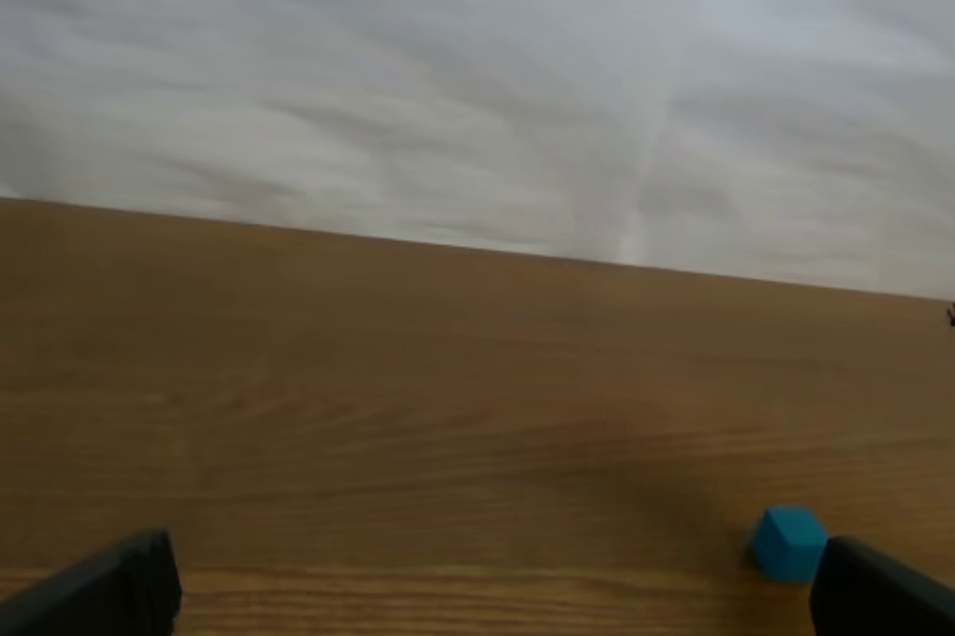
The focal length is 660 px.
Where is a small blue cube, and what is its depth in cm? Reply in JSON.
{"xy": [790, 541], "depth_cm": 33.1}
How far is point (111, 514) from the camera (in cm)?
30.7
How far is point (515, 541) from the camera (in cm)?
33.5
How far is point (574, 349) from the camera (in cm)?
51.0
